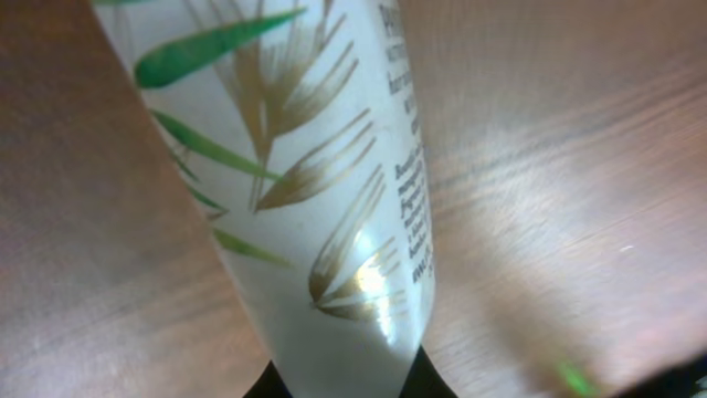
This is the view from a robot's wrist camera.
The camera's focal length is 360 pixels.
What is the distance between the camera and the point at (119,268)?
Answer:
16.5 cm
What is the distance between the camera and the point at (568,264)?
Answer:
25.4 cm
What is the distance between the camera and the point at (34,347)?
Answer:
16.9 cm
